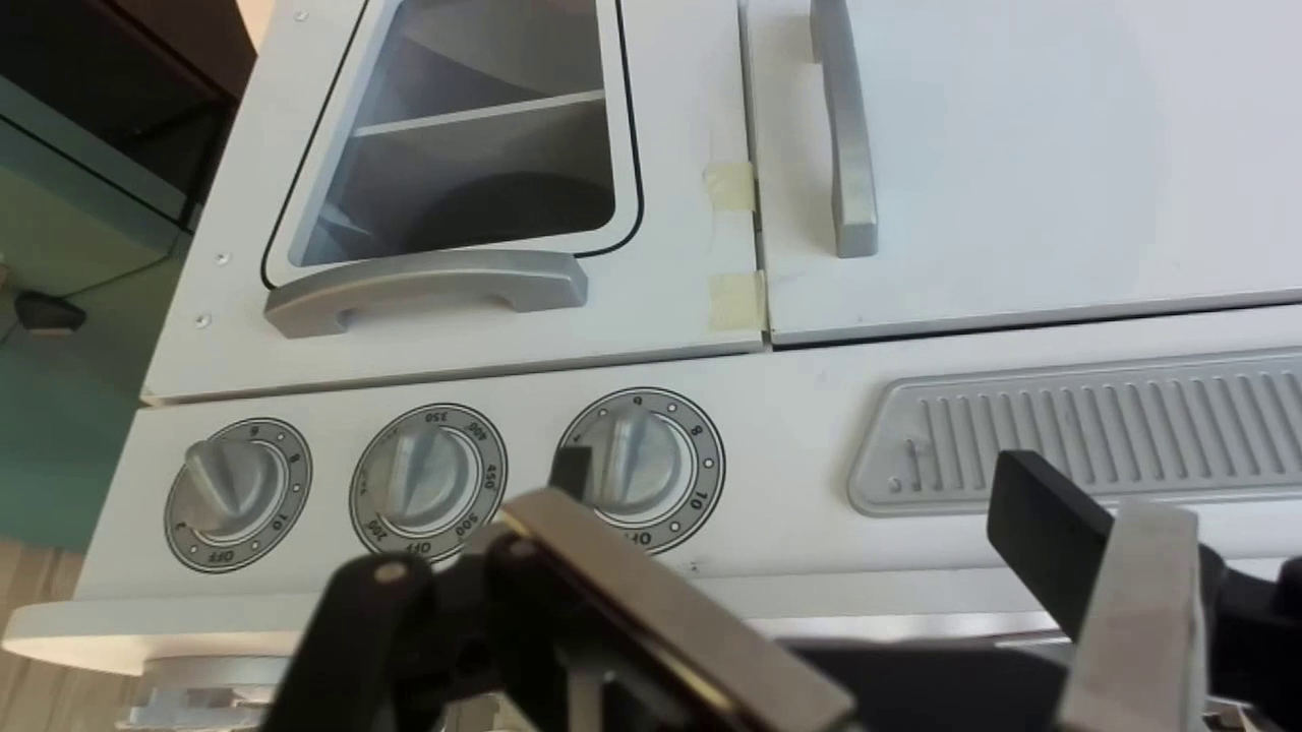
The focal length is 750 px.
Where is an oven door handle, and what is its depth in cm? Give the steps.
Location: (426, 284)
Endpoints: (264, 306), (583, 270)
Apparent size = √((583 - 264)² + (306 - 270)²) = 321 px
True size ≈ 12.0 cm
Depth = focal length · true size / apparent size = 750 · 12.0 / 321 = 28.0 cm
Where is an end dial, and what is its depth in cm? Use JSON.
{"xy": [229, 484], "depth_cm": 25.6}
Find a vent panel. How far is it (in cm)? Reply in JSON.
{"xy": [1072, 431], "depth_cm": 21.6}
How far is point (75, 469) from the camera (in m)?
1.588
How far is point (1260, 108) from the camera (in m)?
0.246
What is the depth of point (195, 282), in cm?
31.4
